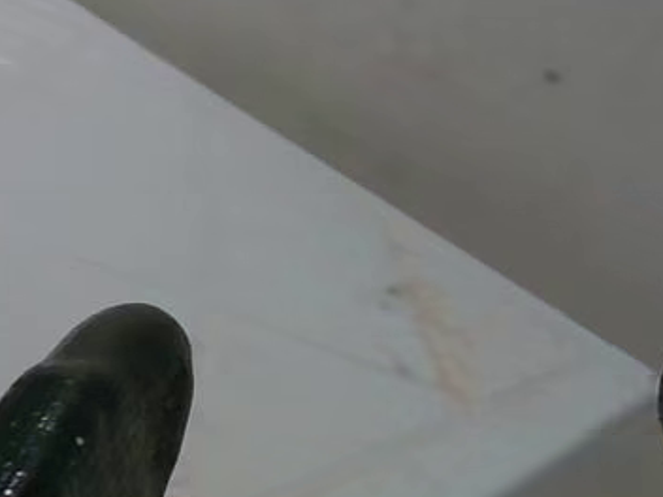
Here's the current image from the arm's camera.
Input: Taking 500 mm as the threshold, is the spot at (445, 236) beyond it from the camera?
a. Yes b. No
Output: a
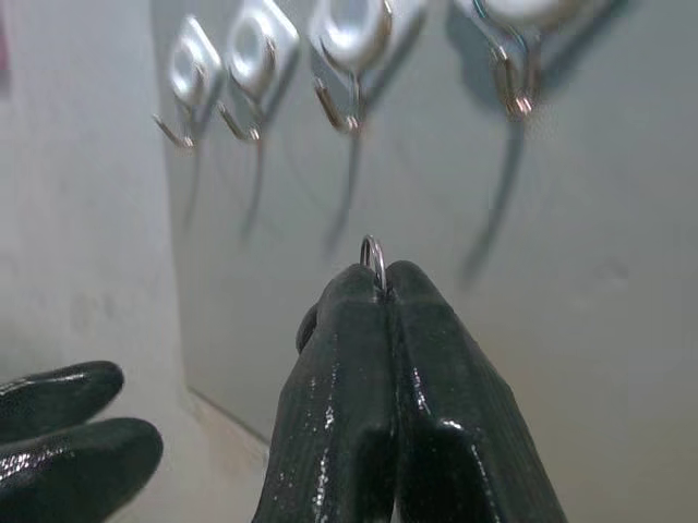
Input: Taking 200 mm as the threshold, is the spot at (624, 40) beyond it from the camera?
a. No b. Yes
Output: a
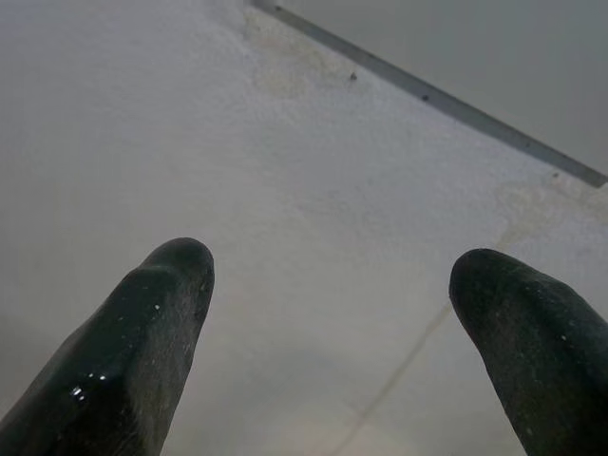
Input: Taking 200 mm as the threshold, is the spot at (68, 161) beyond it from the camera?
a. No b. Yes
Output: b
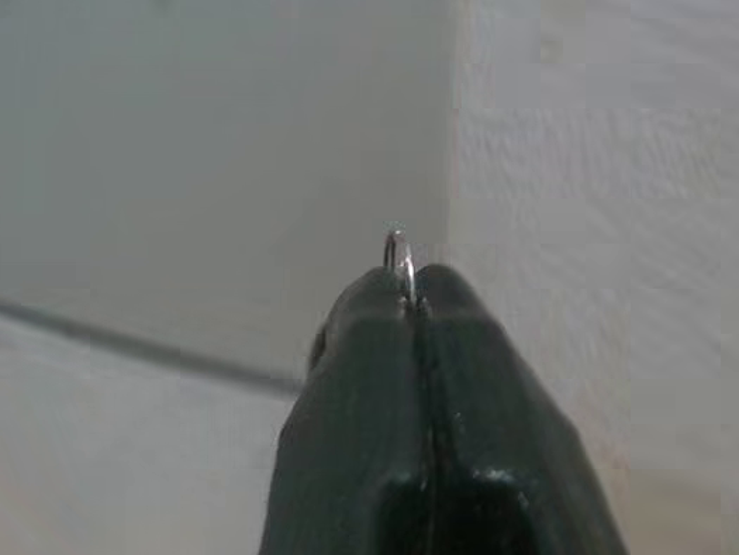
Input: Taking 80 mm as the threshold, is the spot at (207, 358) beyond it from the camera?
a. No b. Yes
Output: b
